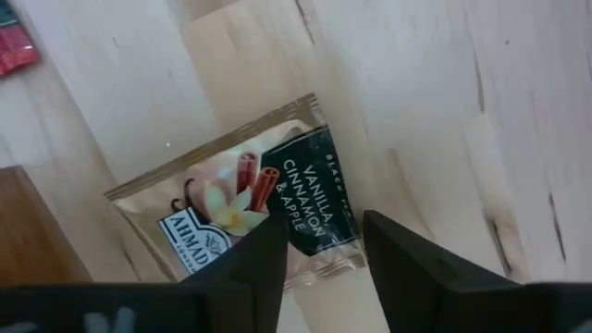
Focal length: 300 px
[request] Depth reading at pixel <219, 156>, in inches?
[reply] I'd say 4.0 in.
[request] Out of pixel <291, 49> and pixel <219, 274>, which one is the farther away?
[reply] Looks like pixel <291, 49>.
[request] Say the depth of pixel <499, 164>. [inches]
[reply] Its depth is about 4.0 in.
